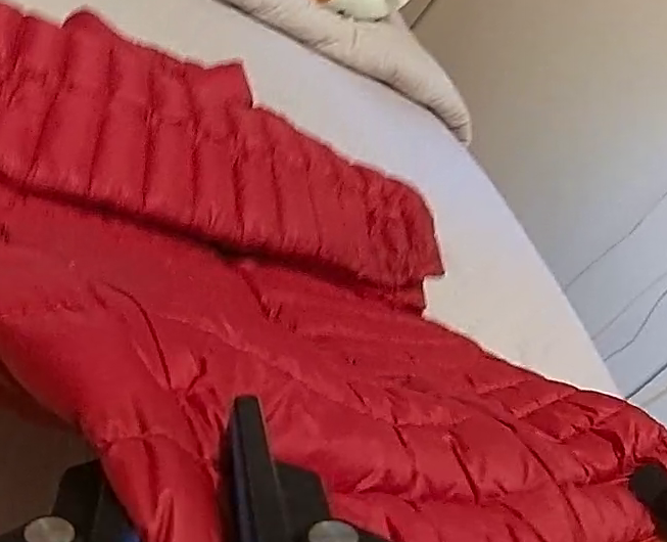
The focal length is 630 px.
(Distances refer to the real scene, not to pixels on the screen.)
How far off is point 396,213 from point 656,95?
1.009 meters

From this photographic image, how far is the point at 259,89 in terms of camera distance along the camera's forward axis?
68.2 cm

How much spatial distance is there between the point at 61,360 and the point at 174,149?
256mm

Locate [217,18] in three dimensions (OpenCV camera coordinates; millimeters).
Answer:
(-144, -332, 769)

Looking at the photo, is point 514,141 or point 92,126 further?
point 514,141

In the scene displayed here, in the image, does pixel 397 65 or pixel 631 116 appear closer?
pixel 397 65

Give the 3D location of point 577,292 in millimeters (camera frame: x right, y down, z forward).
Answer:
(501, 46, 1209)

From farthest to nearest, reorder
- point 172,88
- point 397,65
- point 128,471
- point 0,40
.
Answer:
1. point 397,65
2. point 172,88
3. point 0,40
4. point 128,471

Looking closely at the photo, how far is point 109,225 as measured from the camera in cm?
29.6

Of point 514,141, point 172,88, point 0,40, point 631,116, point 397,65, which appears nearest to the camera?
point 0,40

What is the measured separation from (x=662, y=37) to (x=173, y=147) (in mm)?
1245

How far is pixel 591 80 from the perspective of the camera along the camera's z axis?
1287 millimetres

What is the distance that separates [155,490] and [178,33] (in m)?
0.661

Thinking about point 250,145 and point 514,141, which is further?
point 514,141

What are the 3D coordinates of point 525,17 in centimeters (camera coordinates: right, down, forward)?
(51.1, -62.3, 144.9)

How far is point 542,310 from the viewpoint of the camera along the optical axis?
0.789m

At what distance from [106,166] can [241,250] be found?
0.088m

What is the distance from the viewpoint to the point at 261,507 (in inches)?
3.37

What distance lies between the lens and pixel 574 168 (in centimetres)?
127.8

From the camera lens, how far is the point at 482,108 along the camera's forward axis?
4.916 feet

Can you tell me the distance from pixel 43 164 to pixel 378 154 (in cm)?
53.6

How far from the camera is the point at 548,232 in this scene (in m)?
1.294

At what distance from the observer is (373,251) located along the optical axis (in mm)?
417
